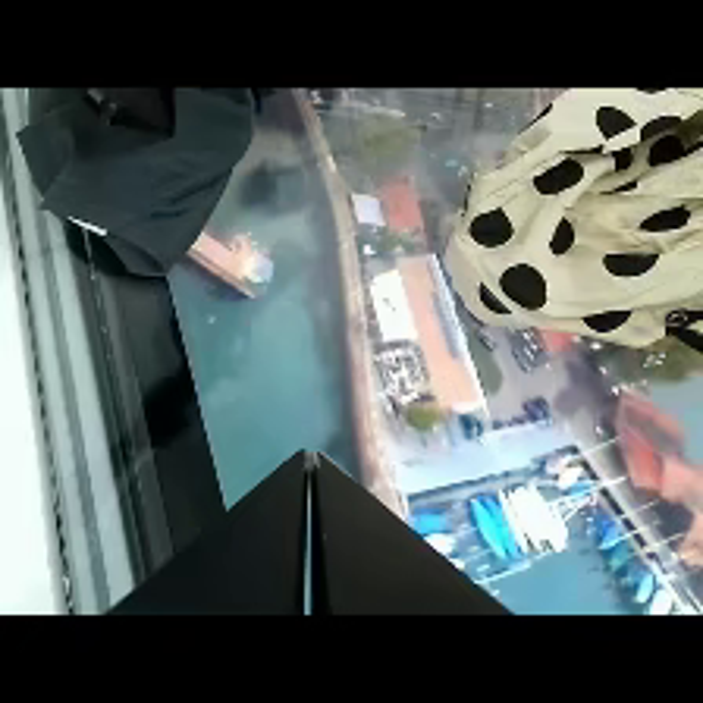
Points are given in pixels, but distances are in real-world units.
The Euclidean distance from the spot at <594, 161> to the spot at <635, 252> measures 2.5 inches.
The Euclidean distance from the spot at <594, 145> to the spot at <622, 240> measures 2.5 inches.
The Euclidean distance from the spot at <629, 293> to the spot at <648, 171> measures 3.0 inches.
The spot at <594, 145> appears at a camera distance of 15.5 inches.
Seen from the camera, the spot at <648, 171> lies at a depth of 16.7 inches.
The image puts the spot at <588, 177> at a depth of 15.6 inches.
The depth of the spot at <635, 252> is 16.9 inches.
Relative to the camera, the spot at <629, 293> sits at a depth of 16.2 inches.
